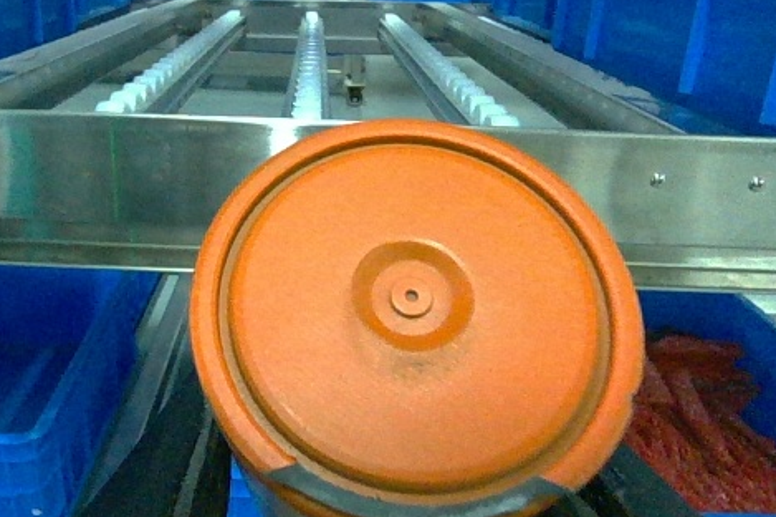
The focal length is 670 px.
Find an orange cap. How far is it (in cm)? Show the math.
Pixel: (417, 330)
Opposite edges: (195, 342), (633, 287)
Size in pixels = sqrt((633 - 195)**2 + (342 - 287)**2) = 441 px
Real size ~ 4.4 cm
Distance = focal length * real size / size in pixels = 670 * 4.4 / 441 = 6.7 cm
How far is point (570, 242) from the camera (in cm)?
6.8
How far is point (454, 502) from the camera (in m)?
0.062
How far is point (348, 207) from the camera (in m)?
0.069
